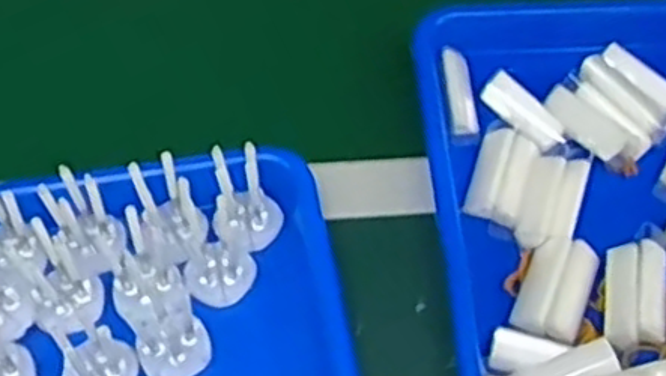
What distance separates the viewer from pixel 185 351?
472 mm

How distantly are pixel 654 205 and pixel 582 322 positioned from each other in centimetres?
9.1

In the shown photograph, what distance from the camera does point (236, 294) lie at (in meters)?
0.492

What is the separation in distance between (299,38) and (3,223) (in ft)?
0.898

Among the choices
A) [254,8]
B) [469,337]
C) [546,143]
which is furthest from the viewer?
[254,8]

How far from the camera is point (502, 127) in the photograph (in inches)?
21.58

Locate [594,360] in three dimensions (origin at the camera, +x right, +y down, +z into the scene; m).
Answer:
(0.129, 0.085, 0.442)

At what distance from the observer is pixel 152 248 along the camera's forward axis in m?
0.488

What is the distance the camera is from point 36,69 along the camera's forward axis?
29.06 inches

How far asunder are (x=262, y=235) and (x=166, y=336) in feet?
0.269

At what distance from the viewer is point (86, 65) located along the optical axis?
2.409 feet

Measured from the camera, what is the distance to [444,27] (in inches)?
22.16

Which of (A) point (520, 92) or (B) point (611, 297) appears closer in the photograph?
(B) point (611, 297)

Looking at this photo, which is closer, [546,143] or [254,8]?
[546,143]

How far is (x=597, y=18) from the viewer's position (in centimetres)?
58.9

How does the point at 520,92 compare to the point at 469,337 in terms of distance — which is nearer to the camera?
the point at 469,337

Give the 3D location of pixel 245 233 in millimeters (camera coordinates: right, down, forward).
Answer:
(-48, 25, 508)

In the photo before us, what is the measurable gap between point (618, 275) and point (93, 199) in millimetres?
282

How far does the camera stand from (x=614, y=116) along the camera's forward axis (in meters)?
0.537

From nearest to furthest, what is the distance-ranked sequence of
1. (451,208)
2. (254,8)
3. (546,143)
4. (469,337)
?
(469,337) < (451,208) < (546,143) < (254,8)

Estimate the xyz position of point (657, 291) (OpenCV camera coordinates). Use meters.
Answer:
(0.178, 0.056, 0.488)

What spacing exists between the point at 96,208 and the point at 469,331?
20.5cm
